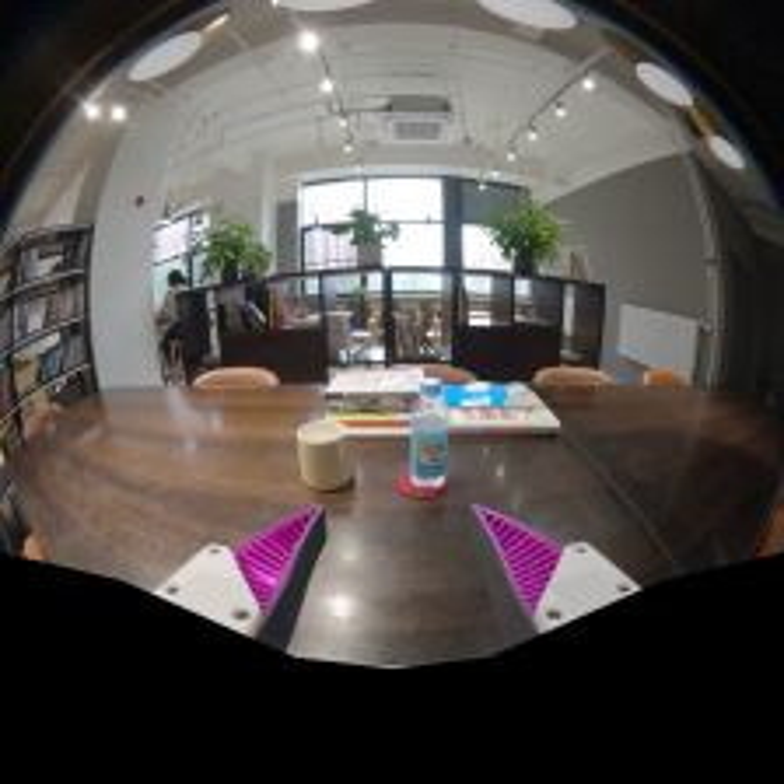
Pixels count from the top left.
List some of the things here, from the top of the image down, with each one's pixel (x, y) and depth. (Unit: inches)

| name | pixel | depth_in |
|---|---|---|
| green potted plant | [365, 229] | 69.4 |
| green potted plant | [530, 236] | 65.2 |
| green potted plant | [229, 246] | 64.7 |
| black bookshelf | [488, 323] | 72.9 |
| orange chair | [225, 376] | 42.6 |
| orange chair | [551, 376] | 41.0 |
| book | [348, 383] | 30.3 |
| book | [477, 393] | 31.6 |
| book | [488, 418] | 26.1 |
| beige cup | [323, 449] | 17.9 |
| clear plastic water bottle | [428, 449] | 17.7 |
| red coaster | [404, 484] | 19.1 |

